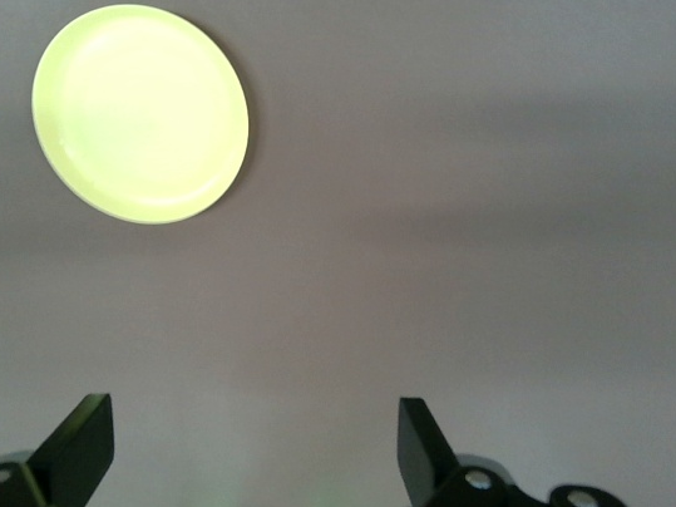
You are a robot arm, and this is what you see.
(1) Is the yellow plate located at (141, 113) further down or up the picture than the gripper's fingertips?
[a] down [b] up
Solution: [b]
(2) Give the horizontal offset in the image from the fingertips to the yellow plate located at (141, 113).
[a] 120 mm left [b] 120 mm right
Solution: [a]
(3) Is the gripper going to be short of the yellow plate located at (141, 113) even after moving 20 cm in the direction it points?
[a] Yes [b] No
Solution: [a]
